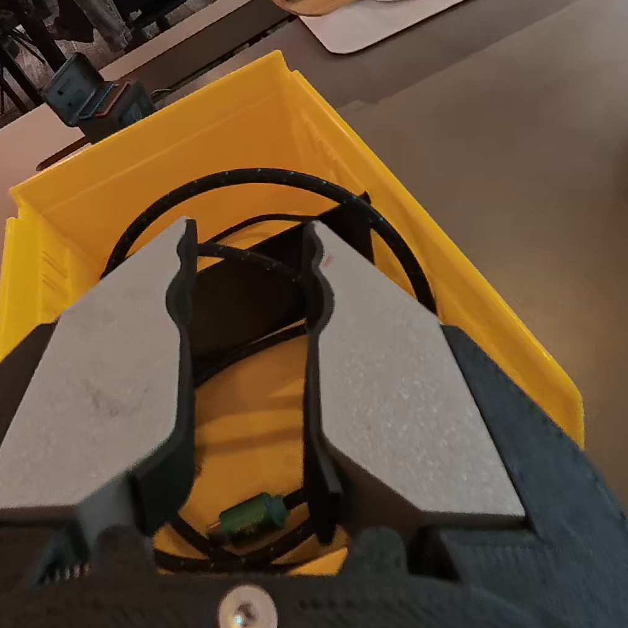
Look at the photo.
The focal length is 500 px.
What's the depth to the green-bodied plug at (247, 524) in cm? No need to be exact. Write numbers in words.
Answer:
twenty-five centimetres
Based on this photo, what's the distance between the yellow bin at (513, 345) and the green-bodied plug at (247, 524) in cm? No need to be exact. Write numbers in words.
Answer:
fifteen centimetres
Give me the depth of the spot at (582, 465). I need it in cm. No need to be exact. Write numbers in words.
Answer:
eight centimetres
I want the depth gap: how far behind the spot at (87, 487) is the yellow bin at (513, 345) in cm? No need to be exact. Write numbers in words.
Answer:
eleven centimetres
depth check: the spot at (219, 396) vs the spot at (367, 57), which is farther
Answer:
the spot at (367, 57)
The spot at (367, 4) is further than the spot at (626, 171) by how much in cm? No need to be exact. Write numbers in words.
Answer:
twenty centimetres
